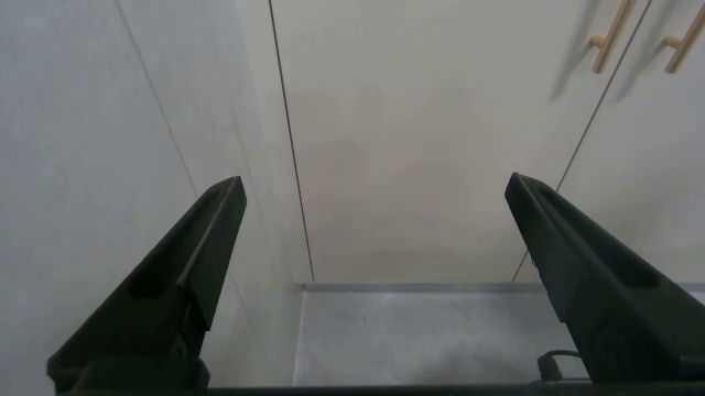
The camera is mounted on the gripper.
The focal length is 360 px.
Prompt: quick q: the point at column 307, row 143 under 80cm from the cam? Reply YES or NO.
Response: YES

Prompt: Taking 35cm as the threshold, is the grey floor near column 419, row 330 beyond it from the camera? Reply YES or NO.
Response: YES

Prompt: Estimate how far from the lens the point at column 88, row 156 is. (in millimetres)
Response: Close to 155mm.

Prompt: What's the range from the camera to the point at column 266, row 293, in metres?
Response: About 0.49m.

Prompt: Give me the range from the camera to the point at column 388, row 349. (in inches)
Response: 29in.

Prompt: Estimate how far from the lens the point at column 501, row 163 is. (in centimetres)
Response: The depth is 51cm.

